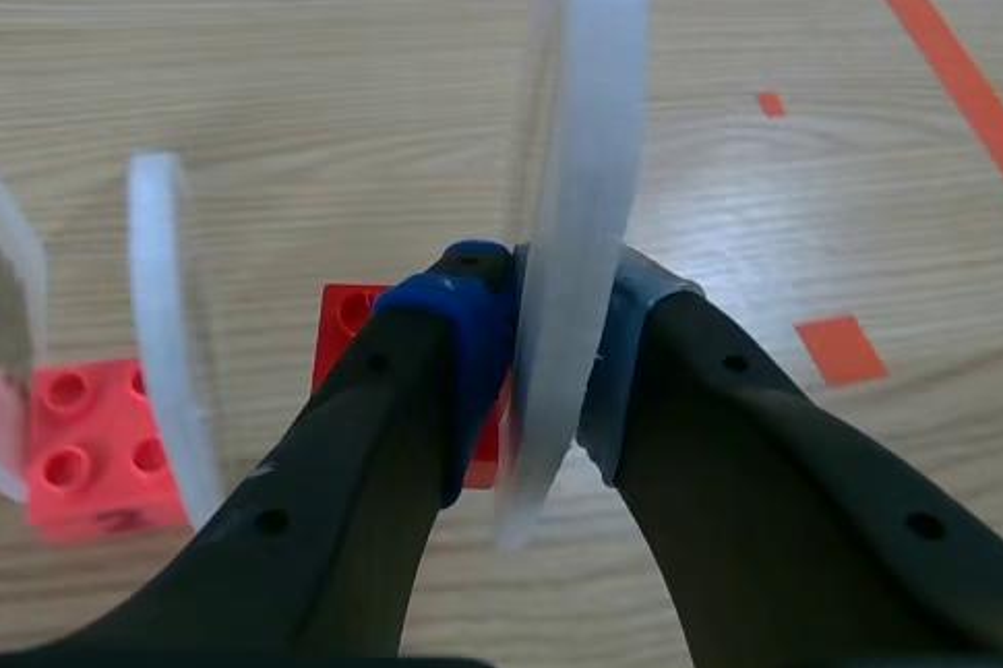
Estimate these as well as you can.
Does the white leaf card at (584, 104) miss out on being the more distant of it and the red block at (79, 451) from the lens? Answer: yes
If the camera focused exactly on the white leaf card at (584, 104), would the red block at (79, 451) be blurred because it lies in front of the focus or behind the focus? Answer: behind the focus
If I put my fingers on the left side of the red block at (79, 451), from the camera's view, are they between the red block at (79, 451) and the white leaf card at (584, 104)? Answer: no
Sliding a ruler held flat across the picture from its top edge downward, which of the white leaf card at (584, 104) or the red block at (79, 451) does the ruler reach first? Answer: the white leaf card
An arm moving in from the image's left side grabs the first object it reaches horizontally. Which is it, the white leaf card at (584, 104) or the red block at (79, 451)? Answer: the red block
